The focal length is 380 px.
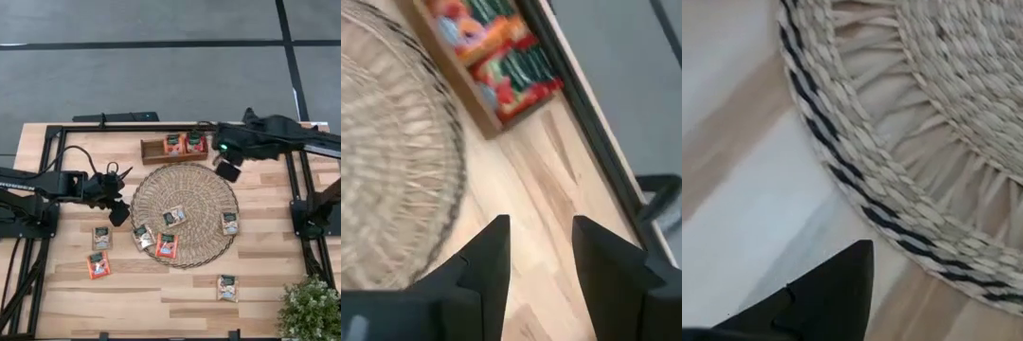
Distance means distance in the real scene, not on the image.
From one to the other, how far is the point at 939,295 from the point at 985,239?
0.037 meters

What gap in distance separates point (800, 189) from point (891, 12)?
4.33 inches

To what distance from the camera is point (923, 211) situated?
0.613 feet

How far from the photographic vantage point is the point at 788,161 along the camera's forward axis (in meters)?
0.196

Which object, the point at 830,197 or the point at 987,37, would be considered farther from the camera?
the point at 987,37

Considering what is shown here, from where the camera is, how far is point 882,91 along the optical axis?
0.668 feet

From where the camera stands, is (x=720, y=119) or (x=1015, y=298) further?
(x=720, y=119)

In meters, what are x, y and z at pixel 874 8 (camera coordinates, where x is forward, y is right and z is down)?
(0.216, 0.013, -0.089)

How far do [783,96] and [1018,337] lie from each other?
16.9cm

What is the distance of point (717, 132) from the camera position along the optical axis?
0.652ft

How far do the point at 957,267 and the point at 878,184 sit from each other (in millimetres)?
56

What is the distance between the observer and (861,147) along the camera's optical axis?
19.5 cm

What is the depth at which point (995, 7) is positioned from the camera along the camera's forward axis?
21.8cm

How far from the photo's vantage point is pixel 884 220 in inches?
7.32

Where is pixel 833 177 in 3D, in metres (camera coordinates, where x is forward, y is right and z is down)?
(0.193, -0.008, 0.004)

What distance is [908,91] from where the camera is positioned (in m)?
0.204

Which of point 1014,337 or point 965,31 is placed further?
point 965,31

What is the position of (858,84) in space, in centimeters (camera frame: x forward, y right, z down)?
(20.4, 0.4, -4.5)

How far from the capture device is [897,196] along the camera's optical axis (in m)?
0.189

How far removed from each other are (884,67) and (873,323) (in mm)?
130

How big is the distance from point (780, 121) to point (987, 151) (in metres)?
0.107
